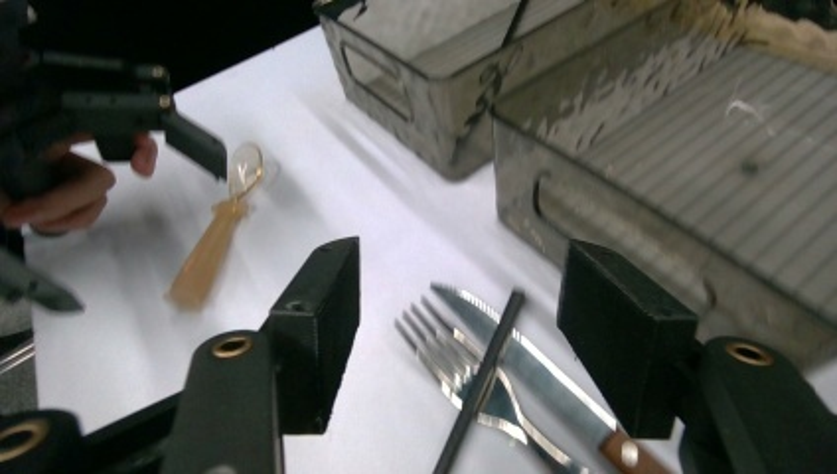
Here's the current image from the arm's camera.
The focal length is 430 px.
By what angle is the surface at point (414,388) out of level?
0 degrees.
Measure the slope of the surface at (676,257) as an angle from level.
87 degrees.
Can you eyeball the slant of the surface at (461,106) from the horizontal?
89 degrees.
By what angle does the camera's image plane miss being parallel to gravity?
51 degrees.
